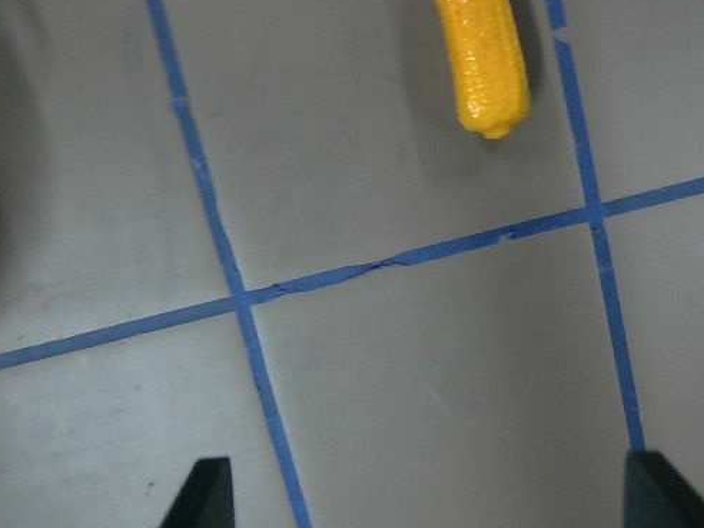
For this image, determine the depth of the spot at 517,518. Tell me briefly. The spot at 517,518 is at a depth of 46.9 cm.
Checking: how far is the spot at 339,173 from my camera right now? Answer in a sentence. The estimated depth of the spot at 339,173 from the camera is 42.0 cm.
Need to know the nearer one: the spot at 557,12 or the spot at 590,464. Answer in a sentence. Comparing the spot at 557,12 with the spot at 590,464, the nearer to the camera is the spot at 557,12.
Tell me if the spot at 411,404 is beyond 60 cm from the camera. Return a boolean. false
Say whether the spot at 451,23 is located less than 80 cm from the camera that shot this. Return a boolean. true
